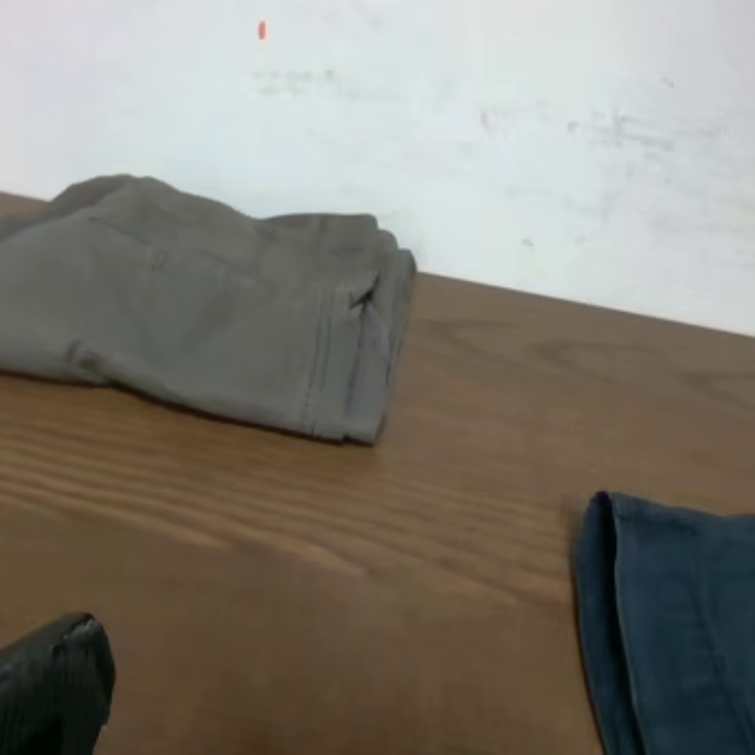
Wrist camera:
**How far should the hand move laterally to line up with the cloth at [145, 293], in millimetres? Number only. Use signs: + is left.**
183

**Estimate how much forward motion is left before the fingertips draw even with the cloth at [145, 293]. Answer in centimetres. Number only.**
33.8

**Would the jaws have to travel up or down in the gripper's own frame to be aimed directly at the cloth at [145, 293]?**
down

